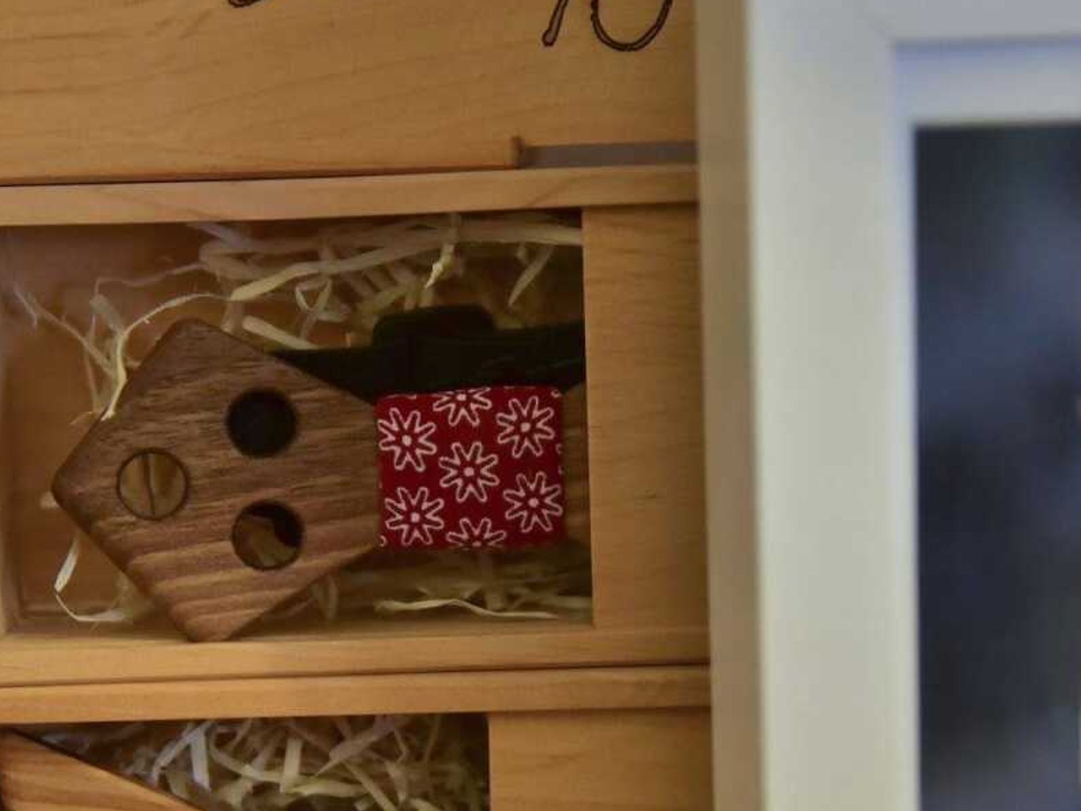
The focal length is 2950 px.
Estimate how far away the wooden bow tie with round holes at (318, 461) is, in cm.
47.3
